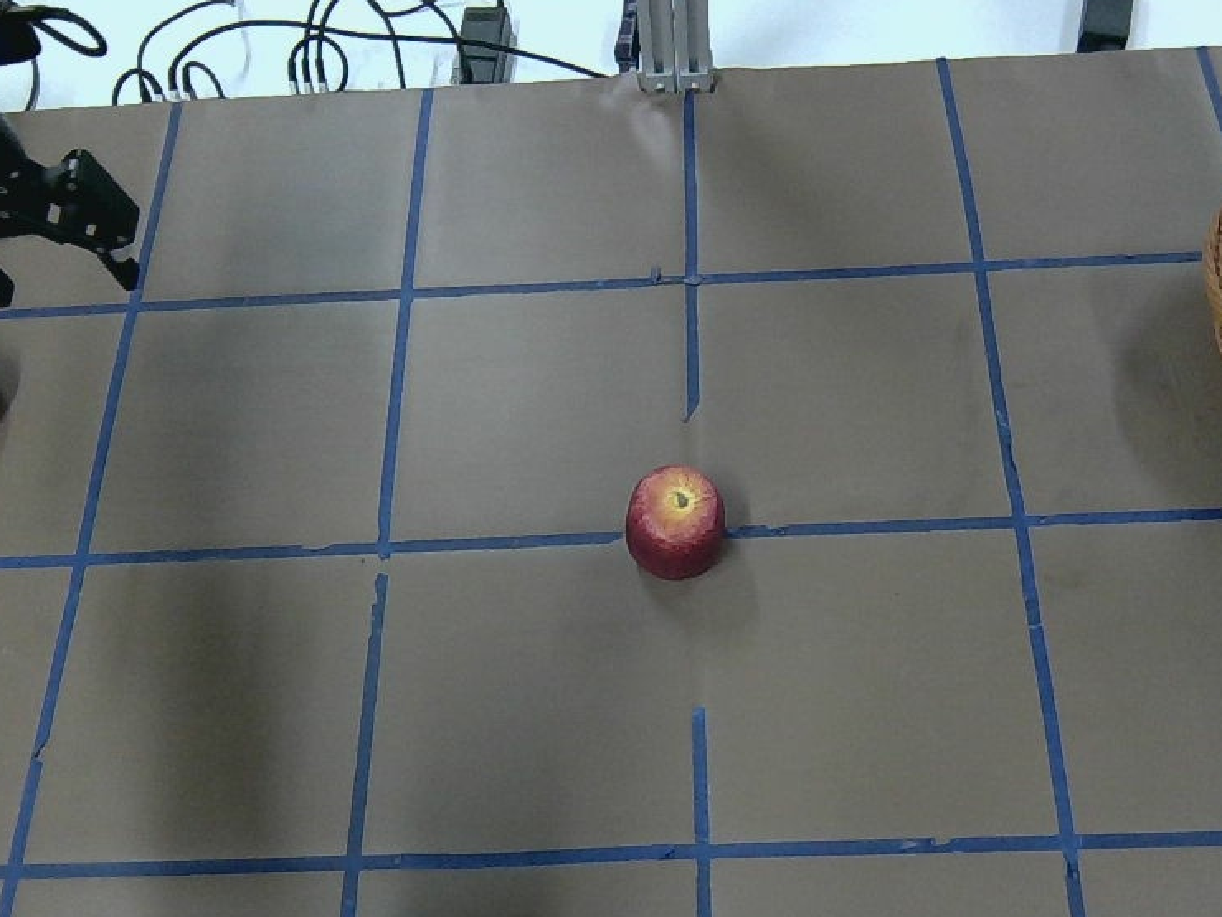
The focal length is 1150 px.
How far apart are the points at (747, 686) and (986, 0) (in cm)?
82.2
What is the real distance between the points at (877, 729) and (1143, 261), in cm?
46.7
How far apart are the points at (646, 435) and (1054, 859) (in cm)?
43.3
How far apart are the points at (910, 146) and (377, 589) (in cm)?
60.6
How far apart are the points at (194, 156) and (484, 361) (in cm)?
37.8
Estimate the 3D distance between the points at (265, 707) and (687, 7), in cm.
66.9
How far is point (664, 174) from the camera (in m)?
1.034
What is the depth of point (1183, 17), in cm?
118.0
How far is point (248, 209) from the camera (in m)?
1.043
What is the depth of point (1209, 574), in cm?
84.9
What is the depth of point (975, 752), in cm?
80.3
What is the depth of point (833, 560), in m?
0.868
